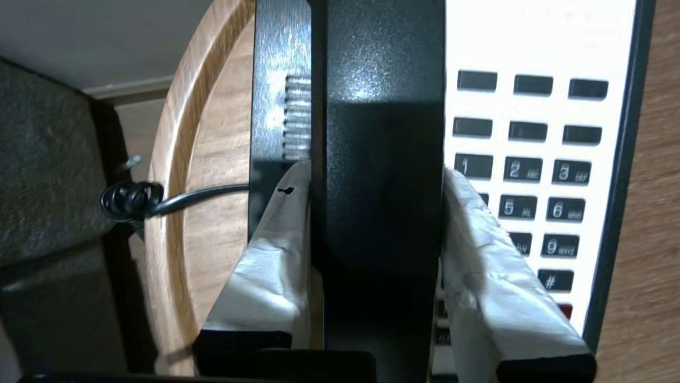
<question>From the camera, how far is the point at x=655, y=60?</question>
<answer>about 7.6 inches</answer>
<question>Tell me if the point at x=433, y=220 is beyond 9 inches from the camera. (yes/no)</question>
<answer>no</answer>
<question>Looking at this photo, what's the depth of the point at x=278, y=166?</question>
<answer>about 6.3 inches</answer>
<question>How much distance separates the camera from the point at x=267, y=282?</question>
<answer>about 3.3 inches</answer>
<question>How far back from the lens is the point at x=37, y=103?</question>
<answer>about 20.1 inches</answer>
